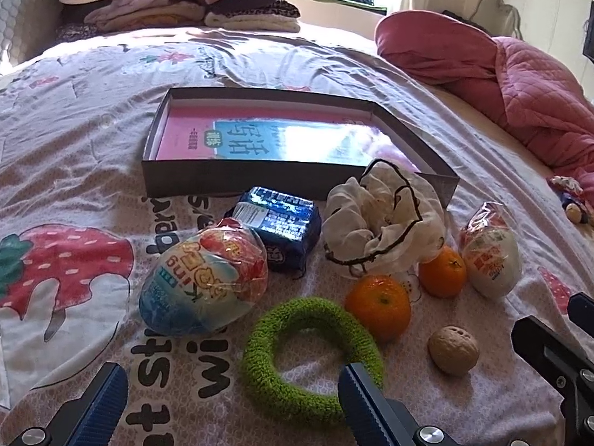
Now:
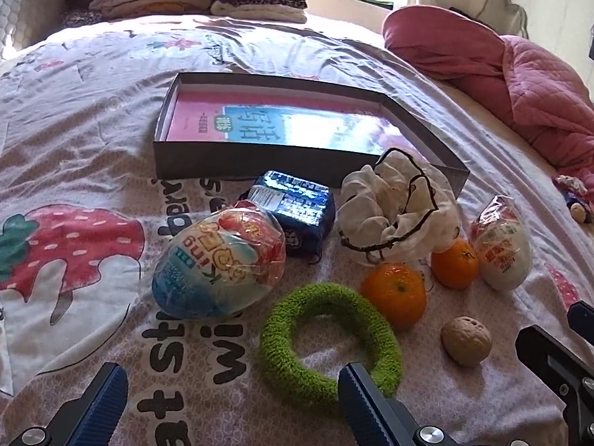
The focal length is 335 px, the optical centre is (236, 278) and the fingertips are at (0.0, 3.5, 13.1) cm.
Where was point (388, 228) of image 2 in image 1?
[371, 241]
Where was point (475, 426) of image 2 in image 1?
[462, 435]
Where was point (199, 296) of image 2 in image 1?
[182, 314]
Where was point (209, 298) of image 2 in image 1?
[192, 316]
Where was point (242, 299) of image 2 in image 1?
[225, 315]
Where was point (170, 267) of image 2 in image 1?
[154, 286]
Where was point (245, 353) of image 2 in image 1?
[230, 367]
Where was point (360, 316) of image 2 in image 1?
[342, 329]
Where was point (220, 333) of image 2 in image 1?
[206, 349]
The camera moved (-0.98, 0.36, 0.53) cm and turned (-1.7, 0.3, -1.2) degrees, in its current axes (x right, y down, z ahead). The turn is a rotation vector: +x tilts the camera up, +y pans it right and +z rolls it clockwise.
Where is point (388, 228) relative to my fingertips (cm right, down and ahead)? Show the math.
In image 1: (371, 241)
Lens distortion: too large to triangulate
Depth by eye ≈ 18.5 cm
Right of the camera ≈ 9.1 cm
Down from the camera ≈ -3.0 cm
Offset = (right, down, depth) - fingertips = (9.1, -3.0, 18.5) - (0.0, 3.5, 13.1) = (9.1, -6.5, 5.4) cm
Would the fingertips close on that exact spot? no
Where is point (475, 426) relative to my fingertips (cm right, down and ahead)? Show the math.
In image 1: (462, 435)
Lens distortion: too large to triangulate
Depth by eye ≈ 13.8 cm
Right of the camera ≈ 13.4 cm
Down from the camera ≈ 8.2 cm
Offset = (right, down, depth) - fingertips = (13.4, 8.2, 13.8) - (0.0, 3.5, 13.1) = (13.4, 4.7, 0.7) cm
Would the fingertips close on that exact spot? no
